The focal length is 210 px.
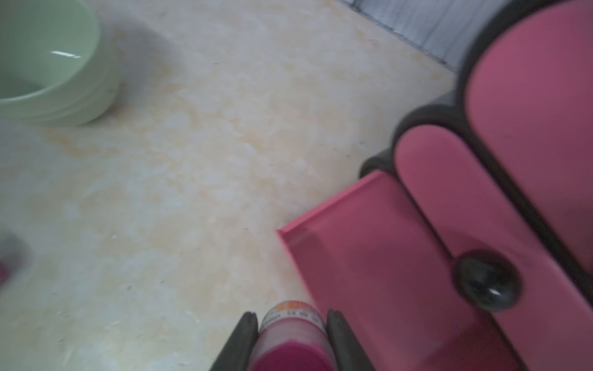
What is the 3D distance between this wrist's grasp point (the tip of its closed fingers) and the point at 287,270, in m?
0.100

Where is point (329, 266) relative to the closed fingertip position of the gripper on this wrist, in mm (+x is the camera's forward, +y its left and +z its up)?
(100, -34, -11)

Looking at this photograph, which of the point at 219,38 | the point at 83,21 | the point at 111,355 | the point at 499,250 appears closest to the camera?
the point at 499,250

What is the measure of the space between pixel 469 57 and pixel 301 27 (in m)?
0.248

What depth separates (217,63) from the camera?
0.251 meters

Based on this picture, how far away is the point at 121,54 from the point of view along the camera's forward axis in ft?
0.790

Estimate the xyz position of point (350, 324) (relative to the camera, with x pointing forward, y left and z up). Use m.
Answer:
(0.183, -0.051, -0.105)

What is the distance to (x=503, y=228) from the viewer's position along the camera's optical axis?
10.9cm

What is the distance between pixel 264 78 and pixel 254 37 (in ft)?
0.202

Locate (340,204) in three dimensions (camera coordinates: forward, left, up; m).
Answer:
(0.197, -0.045, -0.008)

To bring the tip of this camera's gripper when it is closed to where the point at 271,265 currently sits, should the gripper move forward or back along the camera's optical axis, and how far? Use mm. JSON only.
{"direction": "forward", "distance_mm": 99}

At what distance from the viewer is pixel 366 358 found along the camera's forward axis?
0.066 meters

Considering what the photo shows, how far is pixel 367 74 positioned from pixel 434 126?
0.185 metres

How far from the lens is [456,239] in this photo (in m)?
0.134

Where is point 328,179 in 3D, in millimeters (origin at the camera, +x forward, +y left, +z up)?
(223, -38, 16)

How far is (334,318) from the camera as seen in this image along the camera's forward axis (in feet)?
0.285

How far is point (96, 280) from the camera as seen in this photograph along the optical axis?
0.582 feet

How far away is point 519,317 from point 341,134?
19.3cm

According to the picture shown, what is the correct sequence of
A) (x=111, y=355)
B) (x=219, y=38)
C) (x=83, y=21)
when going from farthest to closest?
(x=219, y=38) > (x=83, y=21) > (x=111, y=355)

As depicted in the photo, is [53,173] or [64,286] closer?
[64,286]

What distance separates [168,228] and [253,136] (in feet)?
0.392

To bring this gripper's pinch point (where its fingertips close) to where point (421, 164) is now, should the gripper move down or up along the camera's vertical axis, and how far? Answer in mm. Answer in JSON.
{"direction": "up", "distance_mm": 69}

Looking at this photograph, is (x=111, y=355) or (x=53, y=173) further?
(x=53, y=173)

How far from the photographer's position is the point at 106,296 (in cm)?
17.5

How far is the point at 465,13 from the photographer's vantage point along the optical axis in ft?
0.807

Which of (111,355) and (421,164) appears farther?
(111,355)

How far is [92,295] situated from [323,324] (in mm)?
203
